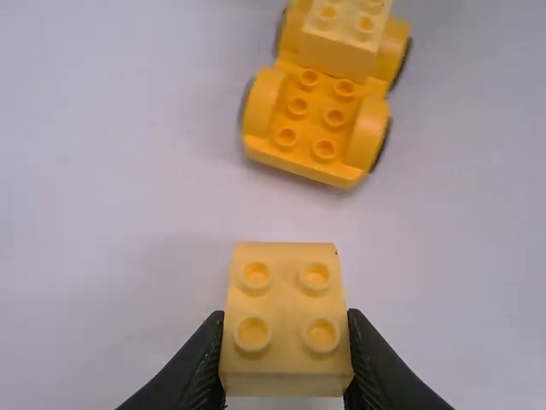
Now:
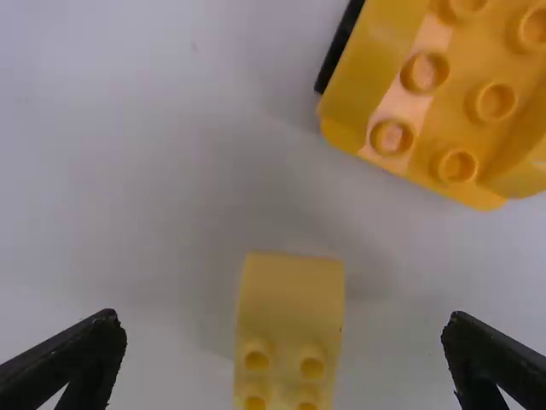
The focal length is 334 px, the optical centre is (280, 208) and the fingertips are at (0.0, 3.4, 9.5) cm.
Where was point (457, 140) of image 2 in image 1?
[321, 136]
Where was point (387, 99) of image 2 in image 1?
[279, 121]
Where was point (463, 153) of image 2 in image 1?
[325, 141]
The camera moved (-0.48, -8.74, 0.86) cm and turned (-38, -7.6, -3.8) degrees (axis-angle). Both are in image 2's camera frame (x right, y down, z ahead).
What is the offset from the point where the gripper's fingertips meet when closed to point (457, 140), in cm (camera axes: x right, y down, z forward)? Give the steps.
Match in image 1: (321, 136)
Lens distortion: small
With the camera's turn undone = (321, 136) rotated by (38, 7.6, 3.8) degrees = (422, -195)
Parallax in y = -195 − 140 = -335 px
Pixels from centre = -195 − 208 = -403 px
Depth = (focal length × move down − pixels from centre × move ahead) / parallax = (334 × (-8.74) − (-403) × 0.86) / (-335) = (-2919.16 − (-346.58)) / (-335) = -2572.58 / (-335) = 7.7 cm
Right of the camera = (x − centre x) × depth / focal length = (457 − 280) × 7.7 / 334 = 4.1 cm
Down from the camera = (y − centre y) × depth / focal length = (140 − 208) × 7.7 / 334 = -1.6 cm
From the fingertips = (right, down, depth) − fingertips = (4.1, -1.6, 7.7) − (0.0, 3.4, 9.5) = (4.1, -5.0, -1.8) cm
Would closing now pinch that exact spot? no
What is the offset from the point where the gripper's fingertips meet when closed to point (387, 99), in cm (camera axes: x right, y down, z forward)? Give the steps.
Match in image 1: (279, 121)
Lens distortion: small
With the camera's turn undone = (279, 121) rotated by (38, 7.6, 3.8) degrees = (359, -231)
Parallax in y = -231 − 99 = -330 px
Pixels from centre = -231 − 208 = -439 px
Depth = (focal length × move down − pixels from centre × move ahead) / parallax = (334 × (-8.74) − (-439) × 0.86) / (-330) = (-2919.16 − (-377.54)) / (-330) = -2541.62 / (-330) = 7.7 cm
Right of the camera = (x − centre x) × depth / focal length = (387 − 280) × 7.7 / 334 = 2.5 cm
Down from the camera = (y − centre y) × depth / focal length = (99 − 208) × 7.7 / 334 = -2.5 cm
From the fingertips = (right, down, depth) − fingertips = (2.5, -2.5, 7.7) − (0.0, 3.4, 9.5) = (2.5, -5.9, -1.8) cm
Would closing now pinch that exact spot? no
